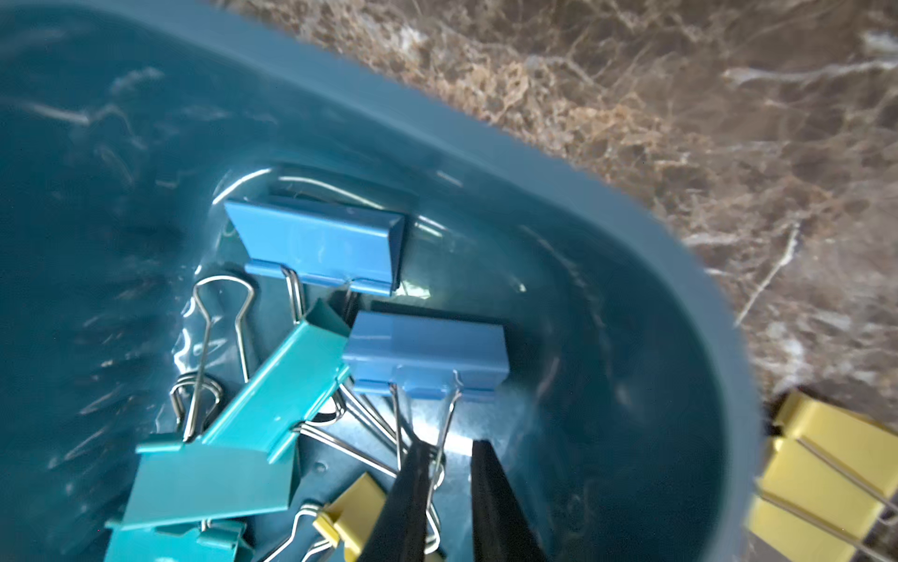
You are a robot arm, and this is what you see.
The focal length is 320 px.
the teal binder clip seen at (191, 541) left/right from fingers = 96 millimetres left.
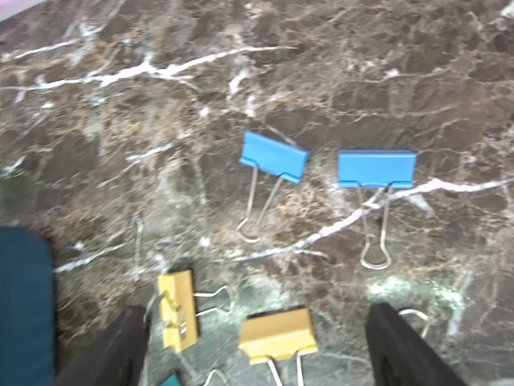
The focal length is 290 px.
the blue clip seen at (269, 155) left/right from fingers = 12 millimetres right.
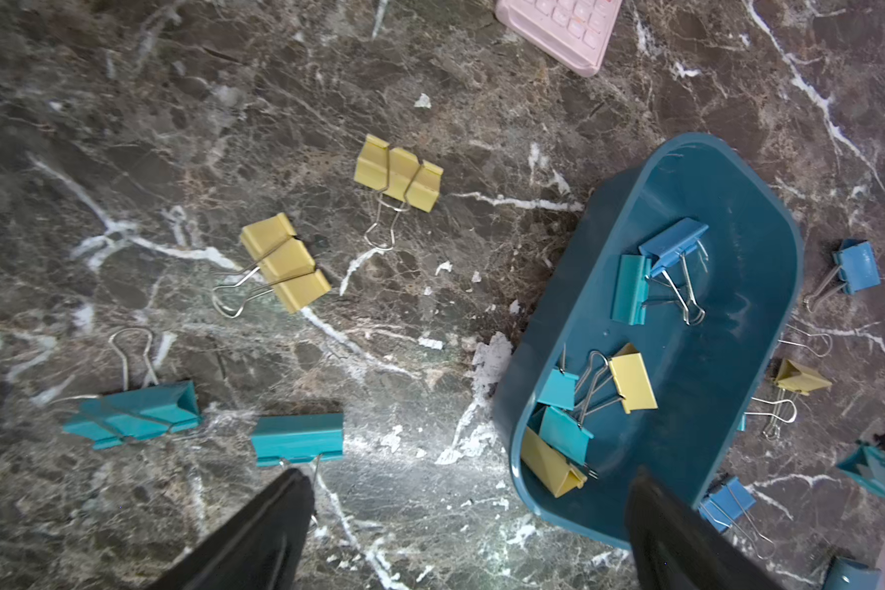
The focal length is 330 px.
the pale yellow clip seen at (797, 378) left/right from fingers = 332 millimetres right.
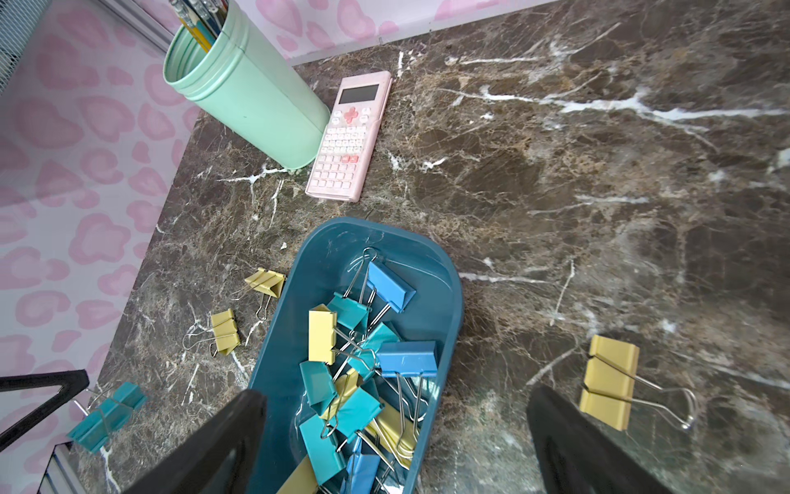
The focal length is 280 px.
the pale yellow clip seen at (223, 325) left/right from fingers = 226 millimetres left.
